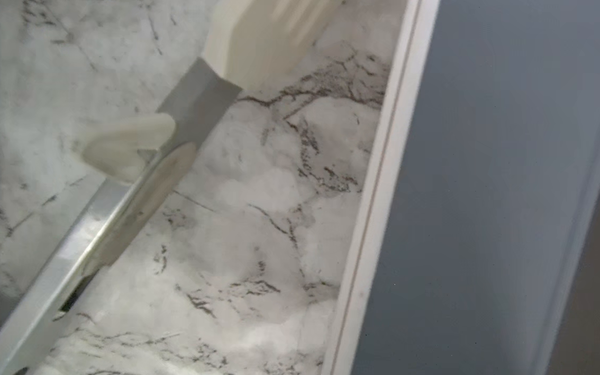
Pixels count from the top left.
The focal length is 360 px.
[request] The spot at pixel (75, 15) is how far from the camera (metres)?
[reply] 0.133 metres.
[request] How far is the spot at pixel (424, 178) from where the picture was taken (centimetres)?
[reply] 6.9 centimetres.
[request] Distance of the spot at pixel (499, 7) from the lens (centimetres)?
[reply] 6.5 centimetres.
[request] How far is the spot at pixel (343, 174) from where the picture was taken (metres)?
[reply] 0.122 metres.
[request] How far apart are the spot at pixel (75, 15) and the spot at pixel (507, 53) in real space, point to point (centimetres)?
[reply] 12.8 centimetres.
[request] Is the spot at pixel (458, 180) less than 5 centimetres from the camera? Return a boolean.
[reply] False
